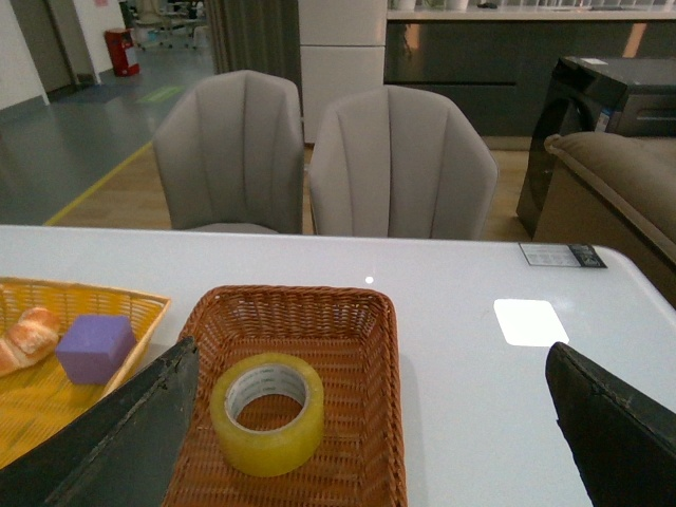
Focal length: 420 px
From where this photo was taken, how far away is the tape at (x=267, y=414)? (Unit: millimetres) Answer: 465
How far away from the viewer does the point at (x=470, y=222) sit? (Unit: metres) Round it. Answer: 1.13
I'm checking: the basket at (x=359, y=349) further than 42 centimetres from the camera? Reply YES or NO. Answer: YES
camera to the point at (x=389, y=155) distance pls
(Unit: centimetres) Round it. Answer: 110
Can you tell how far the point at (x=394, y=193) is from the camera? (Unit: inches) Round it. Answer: 45
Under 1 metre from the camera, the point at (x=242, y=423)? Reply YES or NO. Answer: YES
